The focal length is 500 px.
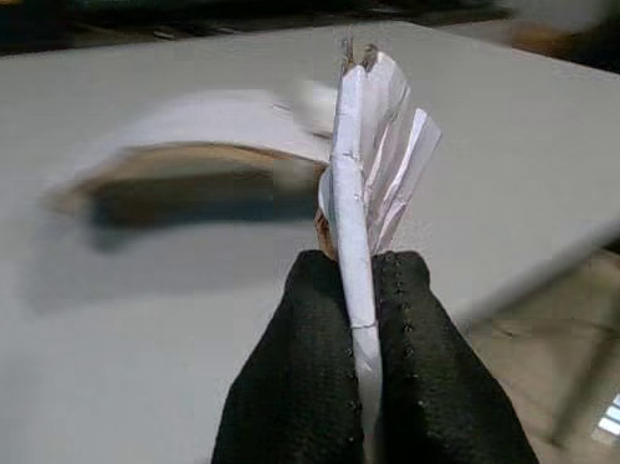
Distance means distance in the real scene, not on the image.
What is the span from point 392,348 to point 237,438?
0.074ft

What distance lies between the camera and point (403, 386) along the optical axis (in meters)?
0.061

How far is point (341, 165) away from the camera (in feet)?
0.302

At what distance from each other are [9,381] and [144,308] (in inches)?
2.77

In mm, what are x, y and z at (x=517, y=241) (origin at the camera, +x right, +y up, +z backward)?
(146, -7, -351)

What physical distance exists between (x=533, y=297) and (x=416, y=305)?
0.262 meters

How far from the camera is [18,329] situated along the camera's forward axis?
0.256 m

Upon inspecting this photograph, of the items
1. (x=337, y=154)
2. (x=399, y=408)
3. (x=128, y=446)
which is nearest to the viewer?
(x=399, y=408)

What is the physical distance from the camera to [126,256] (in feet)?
1.037

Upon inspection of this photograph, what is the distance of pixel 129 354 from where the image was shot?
24.4 cm

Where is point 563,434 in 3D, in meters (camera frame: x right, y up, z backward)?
(0.490, -0.393, -0.961)

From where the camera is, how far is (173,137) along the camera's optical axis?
31.0 centimetres

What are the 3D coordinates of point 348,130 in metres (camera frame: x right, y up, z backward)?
(0.007, 0.020, -0.099)

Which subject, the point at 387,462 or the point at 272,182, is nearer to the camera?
the point at 387,462

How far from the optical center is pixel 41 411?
0.215m

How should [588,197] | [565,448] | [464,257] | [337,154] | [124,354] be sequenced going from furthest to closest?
[565,448], [588,197], [464,257], [124,354], [337,154]

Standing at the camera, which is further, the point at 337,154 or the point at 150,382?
the point at 150,382

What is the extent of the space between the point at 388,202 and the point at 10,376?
0.209 metres

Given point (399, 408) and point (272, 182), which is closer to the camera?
point (399, 408)

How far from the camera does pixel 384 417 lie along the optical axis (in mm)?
64

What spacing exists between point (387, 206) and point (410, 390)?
0.055m

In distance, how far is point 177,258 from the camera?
1.035ft

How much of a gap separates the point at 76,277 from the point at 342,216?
259 mm
